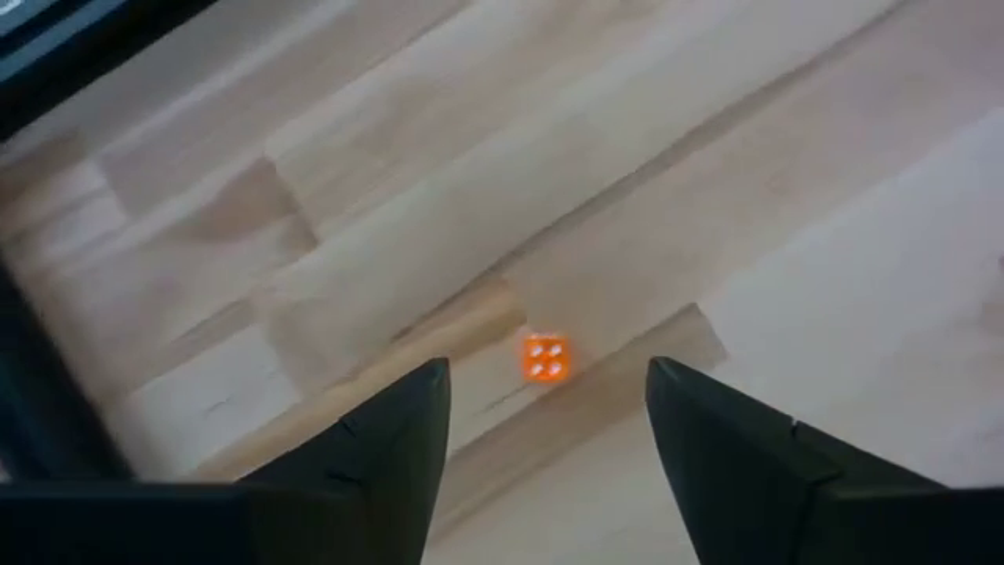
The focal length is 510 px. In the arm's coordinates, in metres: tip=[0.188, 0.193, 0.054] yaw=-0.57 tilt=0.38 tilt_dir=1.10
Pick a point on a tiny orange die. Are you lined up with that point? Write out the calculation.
Tiny orange die: pixel (546, 360)
Spot straight below the gripper: (545, 350)
Offset right in the picture ≈ 0.001 m
Offset up in the picture ≈ -0.003 m
Picture right, in the arm's axes = (cos(yaw), sin(yaw)) = (cos(-0.57), sin(-0.57)) = (0.842, -0.540)
Picture up, in the arm's axes = (-sin(yaw), cos(yaw)) = (0.540, 0.842)
Move = offset right · picture right + offset up · picture up = 0.001 · (0.842, -0.540) + (-0.003) · (0.540, 0.842) = (-0.001, -0.003) m
Goal = tip + move = (0.188, 0.193) + (-0.001, -0.003) = (0.187, 0.190) m
Distance to move = √((-0.001)² + (-0.003)²) = 0.003 m
Lined up (within 0.02 m)? 0.003 < 0.02, so yes
